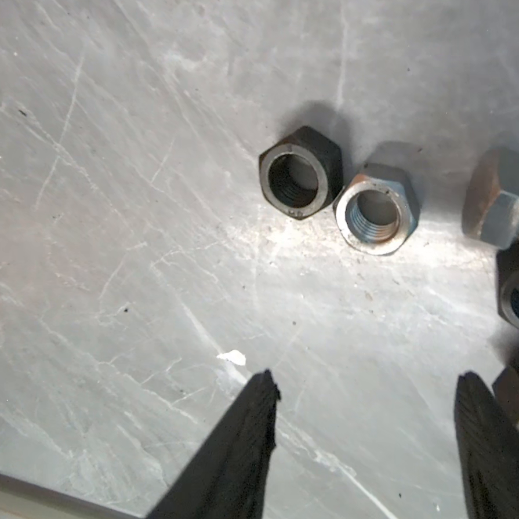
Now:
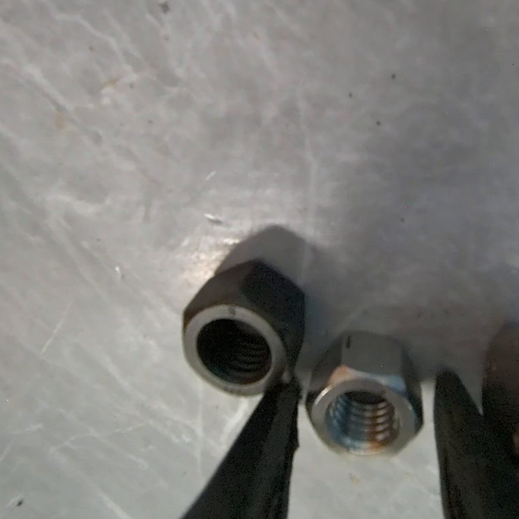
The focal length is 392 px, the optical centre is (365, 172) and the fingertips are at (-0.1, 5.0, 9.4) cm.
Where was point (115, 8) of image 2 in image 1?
out of view
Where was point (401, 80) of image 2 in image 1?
out of view
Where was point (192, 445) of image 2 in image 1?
[250, 262]
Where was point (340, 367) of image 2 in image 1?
[358, 175]
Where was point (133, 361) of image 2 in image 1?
[213, 189]
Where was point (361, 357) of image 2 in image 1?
[374, 172]
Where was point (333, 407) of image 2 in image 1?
[351, 208]
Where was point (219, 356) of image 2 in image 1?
[279, 186]
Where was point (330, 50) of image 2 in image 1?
out of view
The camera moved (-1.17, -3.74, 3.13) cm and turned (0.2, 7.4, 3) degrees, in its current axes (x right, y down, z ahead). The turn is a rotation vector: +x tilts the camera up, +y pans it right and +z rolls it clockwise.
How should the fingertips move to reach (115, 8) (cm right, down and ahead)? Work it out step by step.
In image 1: out of view, so can't triangulate
Estimated depth ≈ 7.6 cm
Right of the camera ≈ -4.8 cm
Down from the camera ≈ -3.0 cm
Offset = (right, down, depth) - fingertips = (-4.8, -3.0, 7.6) - (-0.1, 5.0, 9.4) = (-4.7, -8.0, -1.8) cm
Is that point where the fingertips would close? no
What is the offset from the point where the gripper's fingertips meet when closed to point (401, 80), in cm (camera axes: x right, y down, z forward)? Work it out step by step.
In image 1: out of view, so can't triangulate
Estimated depth ≈ 7.5 cm
Right of the camera ≈ 0.7 cm
Down from the camera ≈ -1.6 cm
Offset = (right, down, depth) - fingertips = (0.7, -1.6, 7.5) - (-0.1, 5.0, 9.4) = (0.8, -6.6, -1.9) cm
Is that point where the fingertips would close? no
